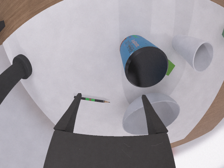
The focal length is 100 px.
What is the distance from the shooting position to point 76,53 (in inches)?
9.39

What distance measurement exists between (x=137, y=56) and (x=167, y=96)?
0.184 meters

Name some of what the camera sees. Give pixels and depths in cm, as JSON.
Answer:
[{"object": "can", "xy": [143, 61], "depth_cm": 13.7}, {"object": "pencil", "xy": [93, 99], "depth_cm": 32.9}, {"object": "bowl", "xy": [138, 116], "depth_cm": 37.7}]

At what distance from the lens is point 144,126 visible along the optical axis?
369 millimetres

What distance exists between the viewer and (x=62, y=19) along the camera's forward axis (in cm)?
18.2

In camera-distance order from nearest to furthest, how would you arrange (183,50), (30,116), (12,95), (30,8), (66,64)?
(183,50) < (66,64) < (12,95) < (30,116) < (30,8)

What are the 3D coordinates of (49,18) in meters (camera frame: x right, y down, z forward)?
(-0.153, -0.162, 0.175)

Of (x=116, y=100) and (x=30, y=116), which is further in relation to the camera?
(x=30, y=116)

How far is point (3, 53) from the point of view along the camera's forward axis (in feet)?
0.764

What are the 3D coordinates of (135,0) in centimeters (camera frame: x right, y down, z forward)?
(5.1, -18.4, 16.1)

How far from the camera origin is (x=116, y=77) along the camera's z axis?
28.4cm

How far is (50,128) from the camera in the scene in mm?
494

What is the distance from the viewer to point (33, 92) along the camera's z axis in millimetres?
320

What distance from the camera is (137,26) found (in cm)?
20.0

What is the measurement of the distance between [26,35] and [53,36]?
100 mm

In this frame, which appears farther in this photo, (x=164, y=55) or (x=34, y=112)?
(x=34, y=112)

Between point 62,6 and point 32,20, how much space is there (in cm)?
9.9

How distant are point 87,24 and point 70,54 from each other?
9.0 cm
